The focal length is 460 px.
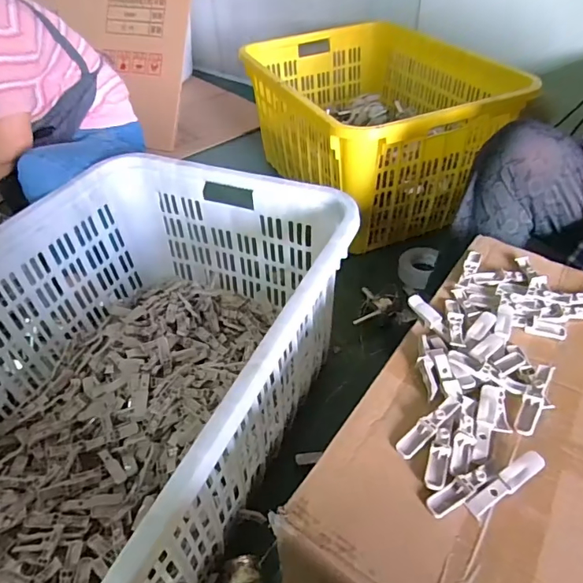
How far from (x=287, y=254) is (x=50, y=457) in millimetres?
604

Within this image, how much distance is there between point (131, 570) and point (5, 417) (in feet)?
2.106

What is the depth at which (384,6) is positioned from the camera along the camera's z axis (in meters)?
1.891

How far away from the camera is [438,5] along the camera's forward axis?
1990mm

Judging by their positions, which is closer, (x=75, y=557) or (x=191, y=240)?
(x=75, y=557)

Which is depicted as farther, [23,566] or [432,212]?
[432,212]

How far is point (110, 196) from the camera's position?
3.452ft

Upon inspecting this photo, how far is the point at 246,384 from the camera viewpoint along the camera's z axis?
548mm

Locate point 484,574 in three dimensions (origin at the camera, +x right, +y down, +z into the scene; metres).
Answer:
(0.184, 0.271, 0.442)

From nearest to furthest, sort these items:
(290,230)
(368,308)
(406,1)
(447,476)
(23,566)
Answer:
(447,476) → (23,566) → (290,230) → (368,308) → (406,1)

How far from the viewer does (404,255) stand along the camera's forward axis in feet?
4.366

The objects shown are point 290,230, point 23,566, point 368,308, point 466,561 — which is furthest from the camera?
point 368,308

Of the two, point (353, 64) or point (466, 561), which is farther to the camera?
point (353, 64)

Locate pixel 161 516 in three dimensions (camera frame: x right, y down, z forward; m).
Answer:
(-0.127, 0.220, 0.451)

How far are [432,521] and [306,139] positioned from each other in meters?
1.119

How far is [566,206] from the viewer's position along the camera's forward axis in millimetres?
843

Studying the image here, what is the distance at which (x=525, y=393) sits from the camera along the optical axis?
574 mm

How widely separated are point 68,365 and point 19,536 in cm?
34.9

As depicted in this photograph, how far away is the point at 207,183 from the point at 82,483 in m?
0.620

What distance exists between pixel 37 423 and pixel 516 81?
4.813 ft

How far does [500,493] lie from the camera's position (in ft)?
1.612

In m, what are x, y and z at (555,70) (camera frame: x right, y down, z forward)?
(0.976, -0.818, 1.710)

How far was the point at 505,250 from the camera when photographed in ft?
2.598
